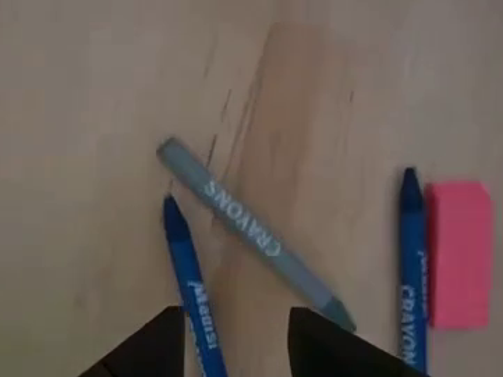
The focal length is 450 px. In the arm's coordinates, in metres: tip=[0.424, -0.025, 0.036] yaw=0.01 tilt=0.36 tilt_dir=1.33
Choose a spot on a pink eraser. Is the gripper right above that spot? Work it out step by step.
Pink eraser: pixel (459, 251)
Where the gripper would land: (223, 311)
Offset right in the image: about 0.081 m
Offset up in the image: about 0.020 m
Image right, in the arm's axes = (cos(yaw), sin(yaw)) = (cos(0.01), sin(0.01)) = (1.000, 0.010)
Image up, in the arm's axes = (-sin(yaw), cos(yaw)) = (-0.010, 1.000)
Move = offset right * image right + offset up * image up = 0.081 * (1.000, 0.010) + 0.020 * (-0.010, 1.000) = (0.081, 0.021) m
Goal = tip + move = (0.424, -0.025) + (0.081, 0.021) = (0.505, -0.004) m
Distance to move = sqrt(0.081^2 + 0.021^2) = 0.084 m
Lined up (within 0.02 m)? 0.084 >= 0.02, so no
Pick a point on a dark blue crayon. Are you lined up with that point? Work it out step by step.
Dark blue crayon: pixel (204, 331)
Where the gripper would land: (223, 311)
Offset right in the image: about -0.007 m
Offset up in the image: about -0.005 m
Image right, in the arm's axes = (cos(yaw), sin(yaw)) = (cos(0.01), sin(0.01)) = (1.000, 0.010)
Image up, in the arm's axes = (-sin(yaw), cos(yaw)) = (-0.010, 1.000)
Move = offset right * image right + offset up * image up = -0.007 * (1.000, 0.010) + (-0.005) * (-0.010, 1.000) = (-0.007, -0.005) m
Goal = tip + move = (0.424, -0.025) + (-0.007, -0.005) = (0.417, -0.030) m
Distance to move = sqrt((-0.007)^2 + (-0.005)^2) = 0.009 m
Lined up (within 0.02 m)? 0.009 < 0.02, so yes
